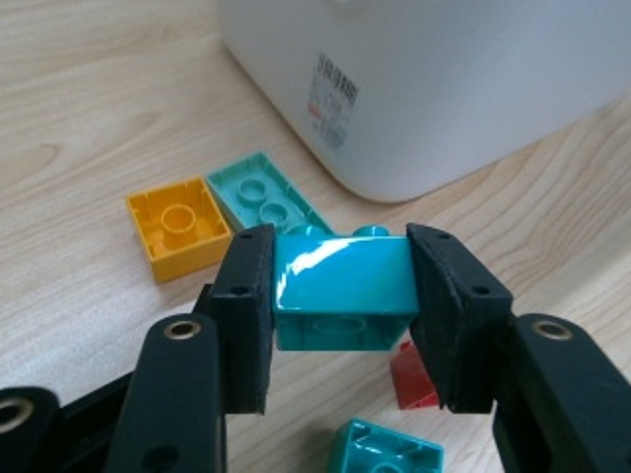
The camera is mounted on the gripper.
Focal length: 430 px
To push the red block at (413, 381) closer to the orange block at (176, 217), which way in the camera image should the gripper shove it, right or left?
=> left
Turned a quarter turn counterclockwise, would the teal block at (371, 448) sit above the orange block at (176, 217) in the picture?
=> yes
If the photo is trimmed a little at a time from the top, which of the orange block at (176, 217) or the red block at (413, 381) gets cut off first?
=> the orange block
